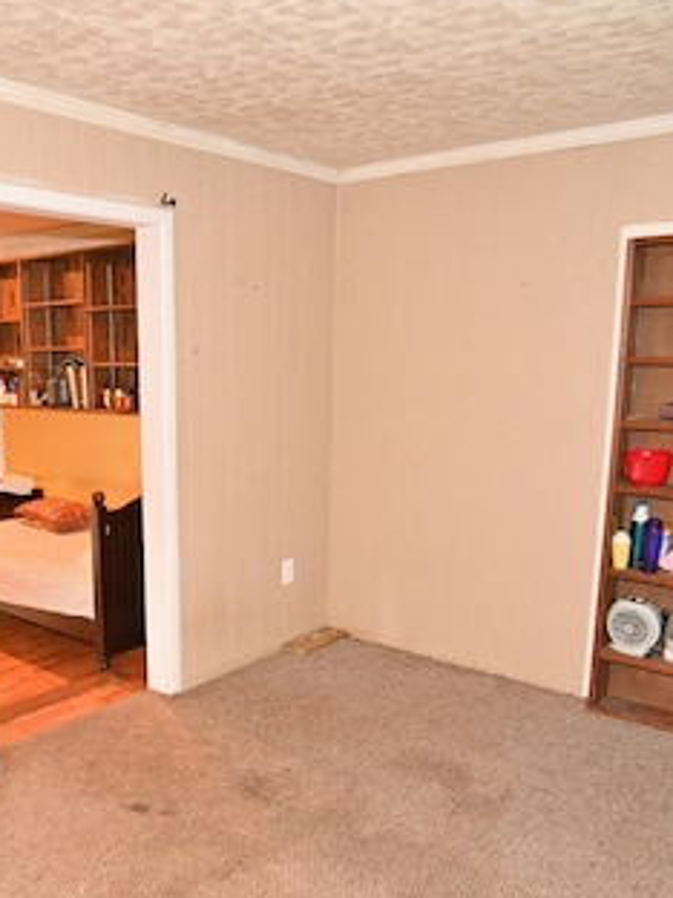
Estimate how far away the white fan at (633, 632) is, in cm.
364.1
